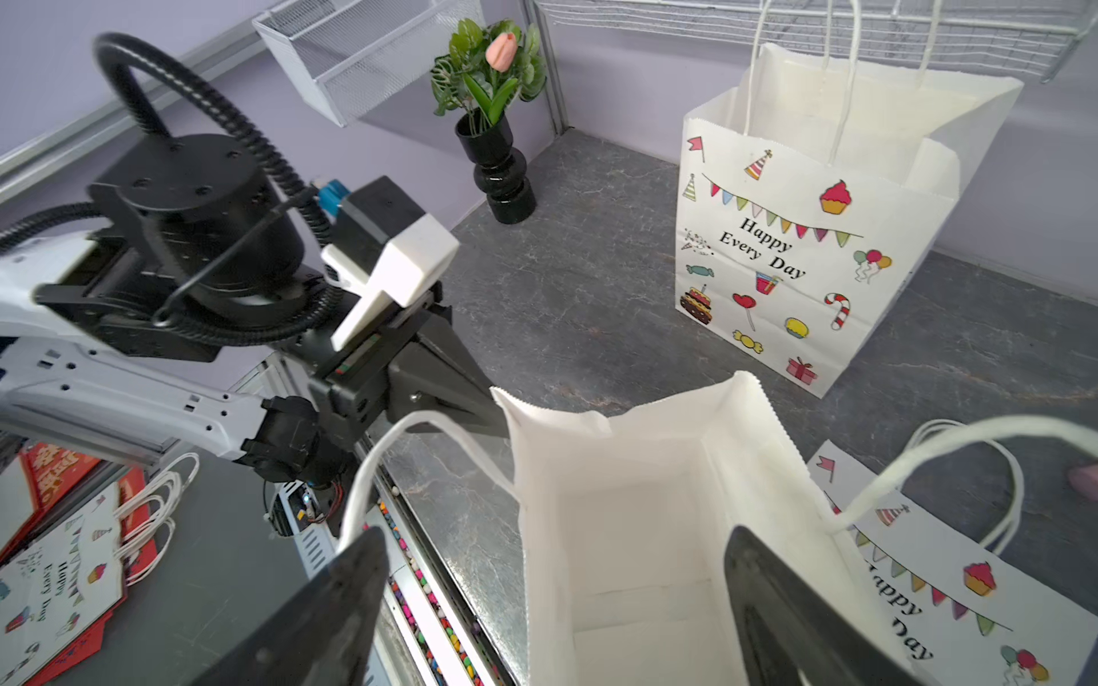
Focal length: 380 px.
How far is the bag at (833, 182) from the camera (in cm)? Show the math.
True size ≈ 20.9 cm
Opposite edges: (709, 101), (930, 245)
Apparent size = √((930 − 709)² + (245 − 101)²) = 264 px
Depth = focal length × true size ÷ apparent size = 380 × 20.9 ÷ 264 = 30.1 cm
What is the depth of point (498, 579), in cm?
43.6
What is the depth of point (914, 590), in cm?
34.6
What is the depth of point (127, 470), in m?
0.668
